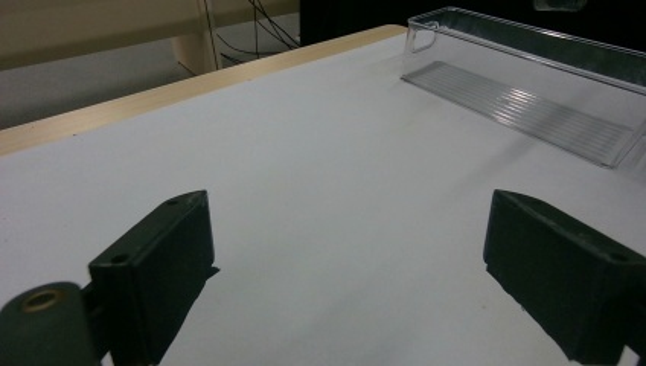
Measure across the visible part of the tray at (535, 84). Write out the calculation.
True size ≈ 10.9 cm
Opposite edges: (517, 130), (541, 29)
Size in the image = √((541 − 517)² + (130 − 29)²) = 104 px
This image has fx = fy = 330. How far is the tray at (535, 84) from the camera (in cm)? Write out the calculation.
Distance = focal length × true size / size in the image = 330 × 10.9 / 104 = 34.6 cm
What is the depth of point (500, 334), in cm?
19.2
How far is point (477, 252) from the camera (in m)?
0.24
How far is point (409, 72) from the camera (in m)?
0.44
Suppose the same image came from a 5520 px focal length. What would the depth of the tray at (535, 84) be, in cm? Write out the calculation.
Distance = focal length × true size / size in the image = 5520 × 10.9 / 104 = 578.5 cm
